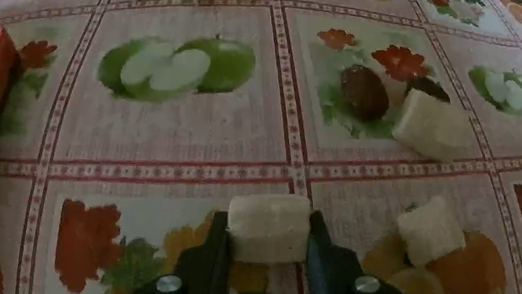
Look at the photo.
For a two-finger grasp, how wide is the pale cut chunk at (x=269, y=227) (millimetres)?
about 27 mm

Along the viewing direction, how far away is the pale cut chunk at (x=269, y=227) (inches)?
about 4.3 in

